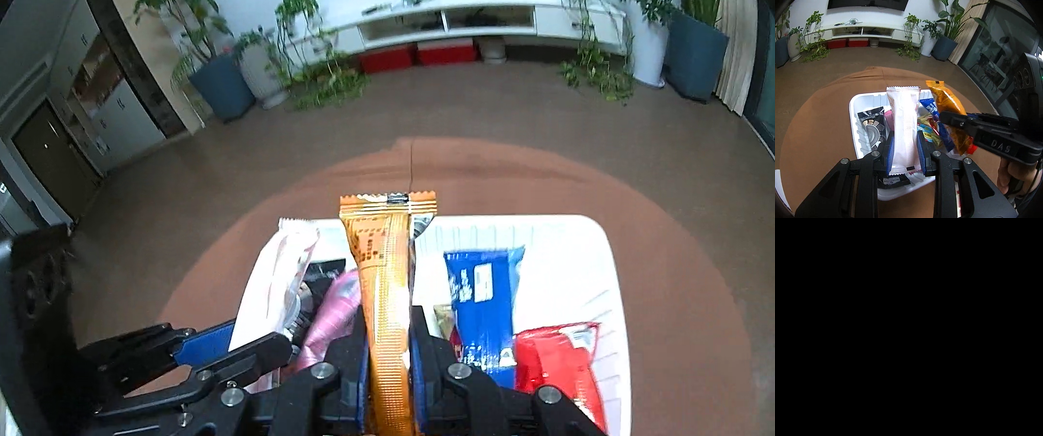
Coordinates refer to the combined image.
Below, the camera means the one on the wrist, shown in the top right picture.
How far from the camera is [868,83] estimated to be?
10.33 inches

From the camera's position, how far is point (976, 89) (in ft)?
5.561

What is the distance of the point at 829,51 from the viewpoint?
3.635ft

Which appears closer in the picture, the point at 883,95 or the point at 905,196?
the point at 905,196

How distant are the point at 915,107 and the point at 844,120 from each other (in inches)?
5.88

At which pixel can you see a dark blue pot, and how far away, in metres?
(944,47), 1.589 metres

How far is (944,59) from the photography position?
6.207ft

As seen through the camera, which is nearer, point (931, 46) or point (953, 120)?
point (953, 120)

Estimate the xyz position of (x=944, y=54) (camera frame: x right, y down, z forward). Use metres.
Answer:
(0.763, -1.051, 1.754)

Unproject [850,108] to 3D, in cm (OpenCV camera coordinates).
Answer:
(-10.1, 0.2, 17.2)

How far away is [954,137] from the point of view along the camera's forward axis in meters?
0.127

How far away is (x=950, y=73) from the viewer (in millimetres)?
1676

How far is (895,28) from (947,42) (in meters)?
0.966

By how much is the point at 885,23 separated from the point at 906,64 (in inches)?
35.95

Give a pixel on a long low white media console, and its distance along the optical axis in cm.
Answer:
[868,31], 128.4 cm

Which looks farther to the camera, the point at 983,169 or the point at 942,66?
the point at 942,66

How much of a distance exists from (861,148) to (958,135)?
141 millimetres

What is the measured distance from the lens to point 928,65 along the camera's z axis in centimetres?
156.1

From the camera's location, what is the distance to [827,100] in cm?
19.1
